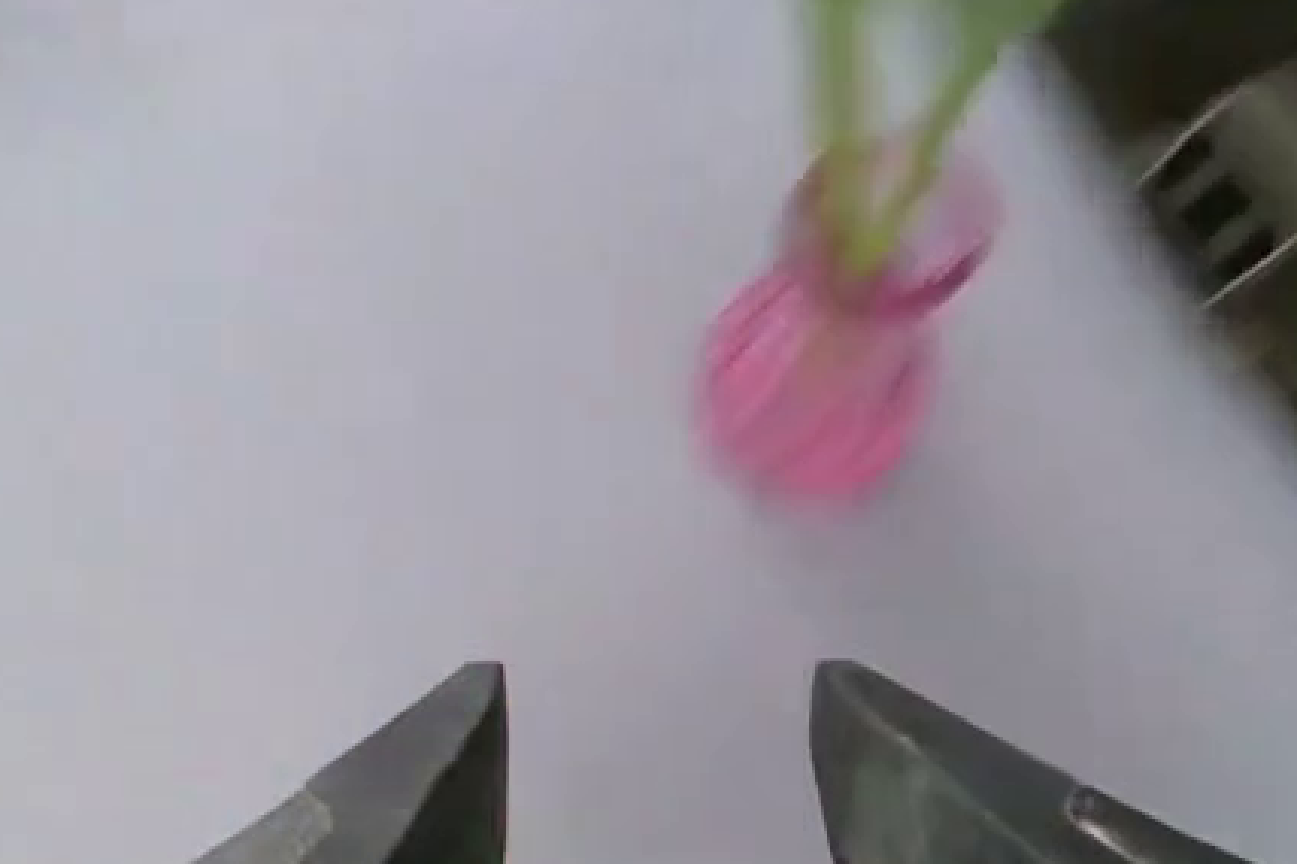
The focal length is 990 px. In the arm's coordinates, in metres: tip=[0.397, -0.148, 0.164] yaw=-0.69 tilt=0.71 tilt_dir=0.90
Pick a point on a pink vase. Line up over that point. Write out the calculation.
Pink vase: at (819, 362)
Where the gripper would land: (618, 823)
Gap right in the image ≈ 0.041 m
Gap up in the image ≈ 0.086 m
Image right, in the arm's axes = (cos(yaw), sin(yaw)) = (cos(-0.69), sin(-0.69)) = (0.771, -0.637)
Image up, in the arm's axes = (-sin(yaw), cos(yaw)) = (0.637, 0.771)
Move = gap right × image right + gap up × image up = 0.041 × (0.771, -0.637) + 0.086 × (0.637, 0.771) = (0.086, 0.040) m
Target = tip + move = (0.397, -0.148) + (0.086, 0.040) = (0.483, -0.108) m
Length of the move = √(0.086² + 0.040²) = 0.095 m
Lined up before moving (within 0.02 m)? 0.095 ≥ 0.02, so no
